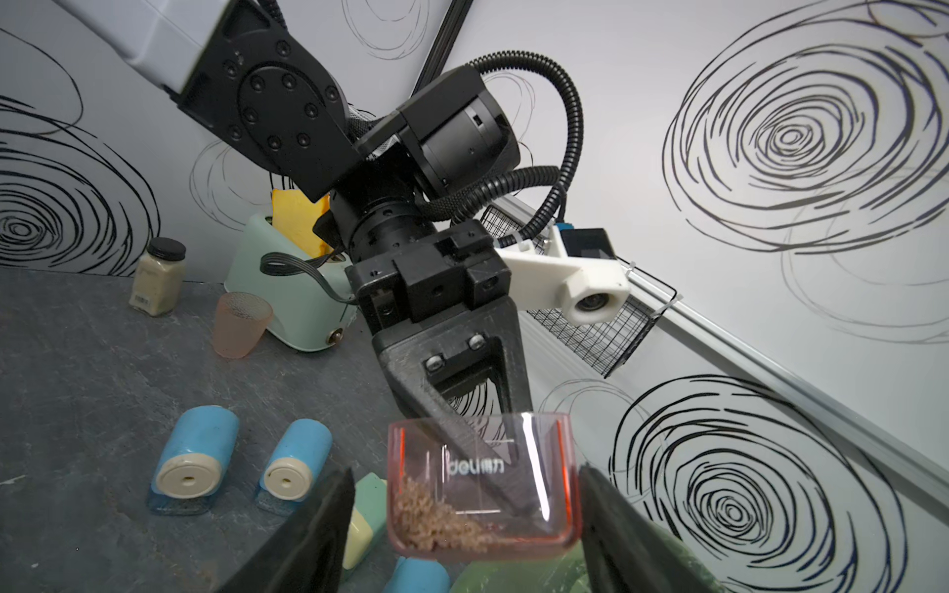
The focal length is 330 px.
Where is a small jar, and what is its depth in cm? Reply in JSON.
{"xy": [156, 277], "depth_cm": 48.3}
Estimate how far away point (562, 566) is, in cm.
22.8
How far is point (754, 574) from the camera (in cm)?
45.1
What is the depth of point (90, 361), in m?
0.41
